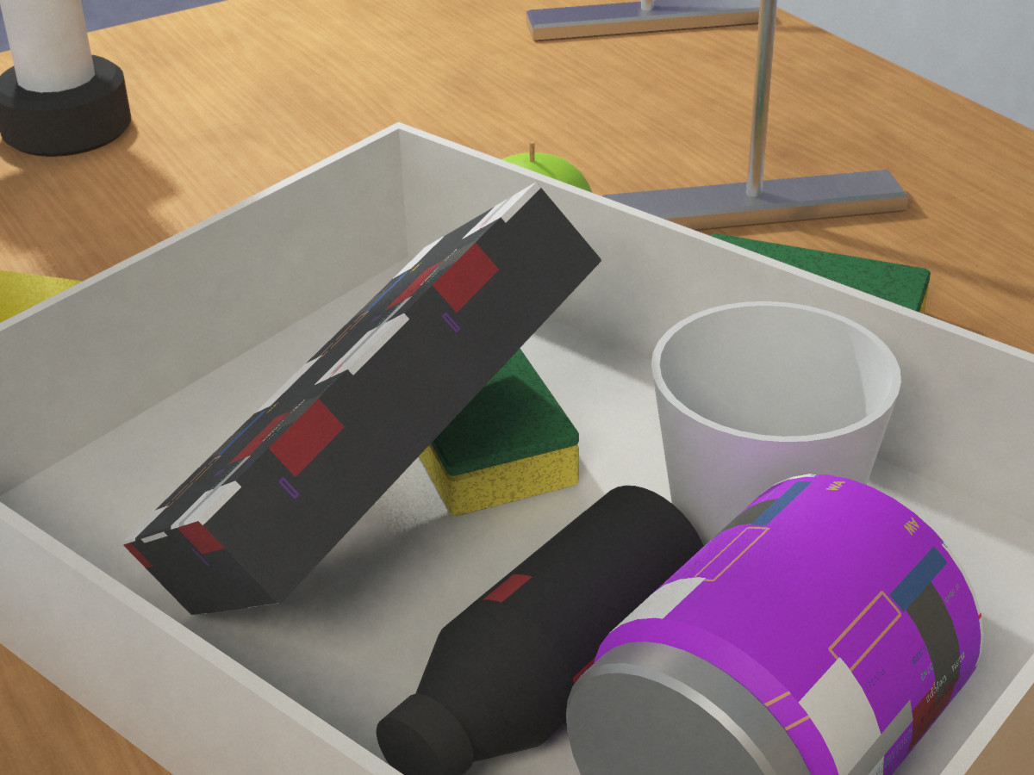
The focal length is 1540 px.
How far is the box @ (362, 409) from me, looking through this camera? Close to 51.5 cm.
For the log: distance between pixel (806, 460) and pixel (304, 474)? Around 16.8 cm, point to point.
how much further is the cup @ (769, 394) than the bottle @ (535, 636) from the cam Looks like 10.1 cm.
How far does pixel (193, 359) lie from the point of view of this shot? The camera is 69.3 cm from pixel (193, 359).
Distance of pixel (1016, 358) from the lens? Estimated at 57.5 cm.
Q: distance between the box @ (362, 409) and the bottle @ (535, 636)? I get 9.5 cm.
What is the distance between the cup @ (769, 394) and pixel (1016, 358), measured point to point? Close to 9.3 cm.
